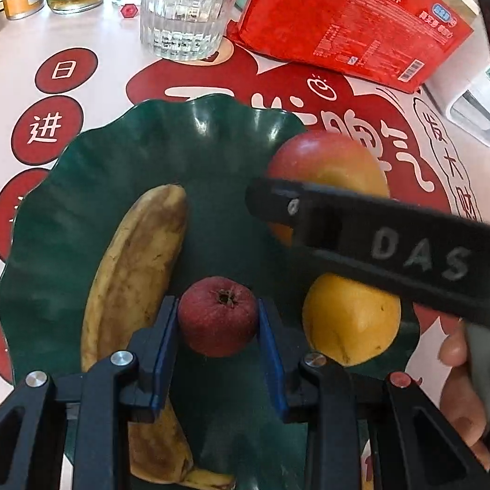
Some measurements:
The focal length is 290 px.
Q1. Which direction, right or left in the image, do you nudge the yellow fruit located at 351,320 to move it nearer the small red fruit located at 216,309?
A1. Left

Q2. If you widened the canvas to add room next to the yellow fruit located at 351,320 on the side away from the small red fruit located at 216,309, which edge would you extend, right or left?
A2. Right

